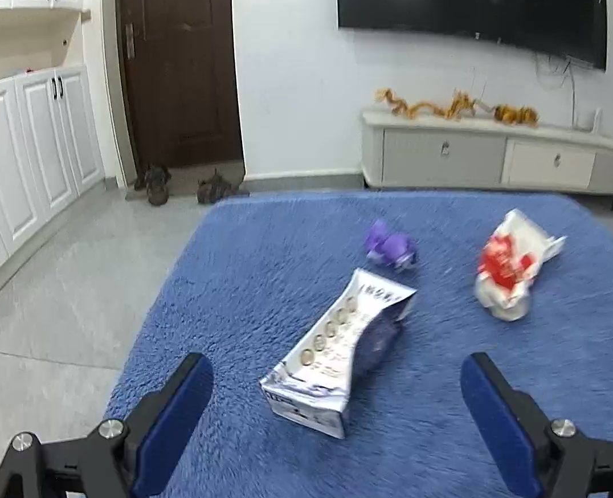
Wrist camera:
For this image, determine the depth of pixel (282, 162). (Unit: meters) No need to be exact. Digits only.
1.8
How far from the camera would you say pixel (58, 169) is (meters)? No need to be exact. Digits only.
1.7
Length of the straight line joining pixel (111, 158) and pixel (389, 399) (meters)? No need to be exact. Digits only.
2.5
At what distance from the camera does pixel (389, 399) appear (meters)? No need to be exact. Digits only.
0.2
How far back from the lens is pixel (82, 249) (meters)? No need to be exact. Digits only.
1.5
